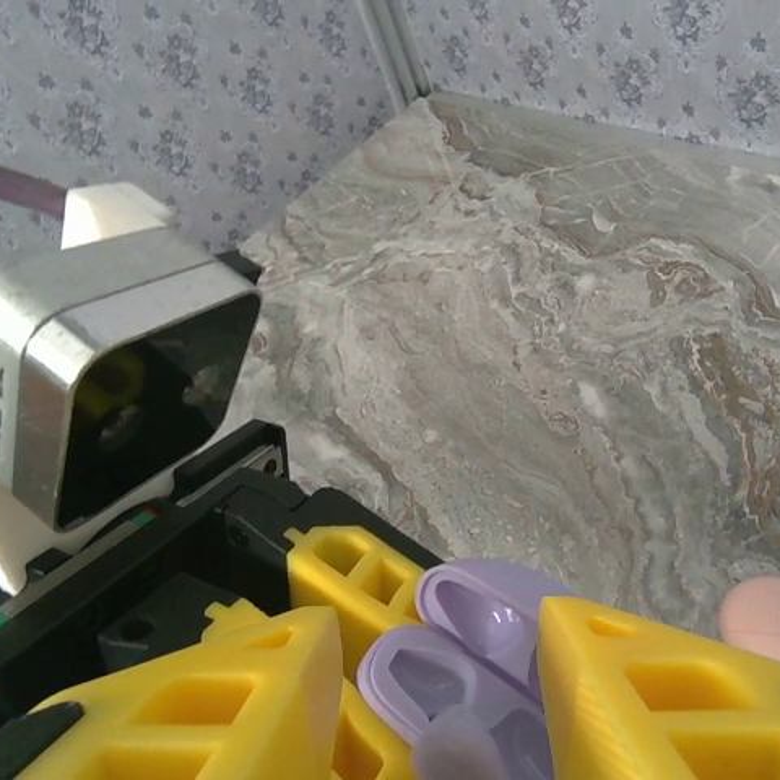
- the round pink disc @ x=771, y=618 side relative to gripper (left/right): right
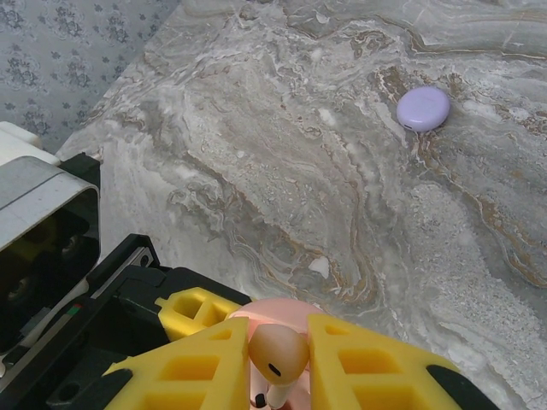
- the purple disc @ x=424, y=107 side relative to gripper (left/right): right
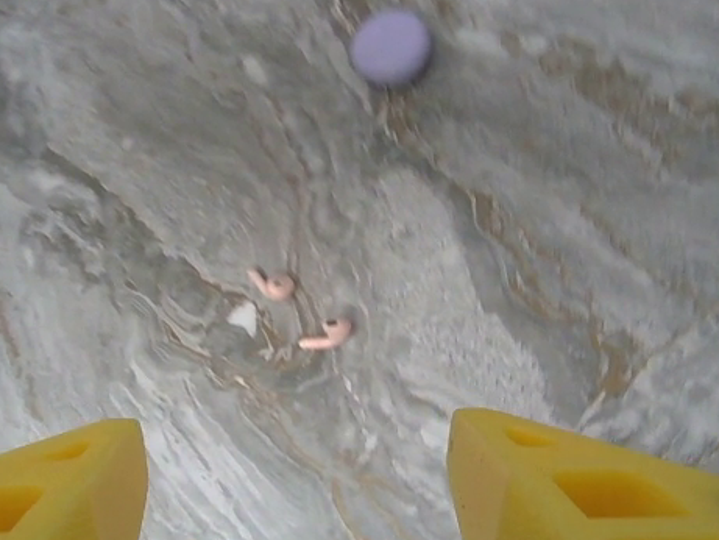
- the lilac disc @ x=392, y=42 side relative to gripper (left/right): right
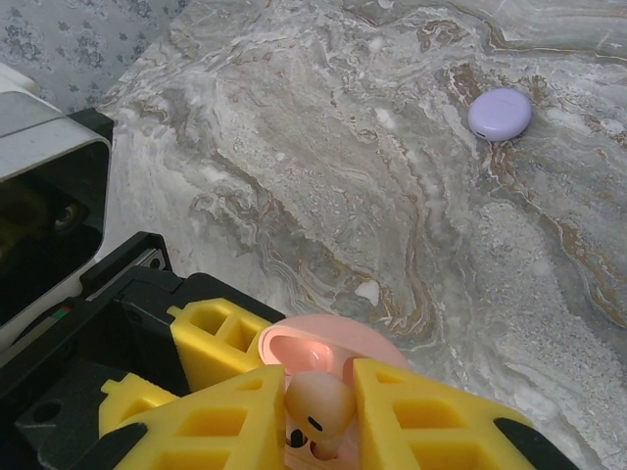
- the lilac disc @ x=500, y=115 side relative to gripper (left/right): right
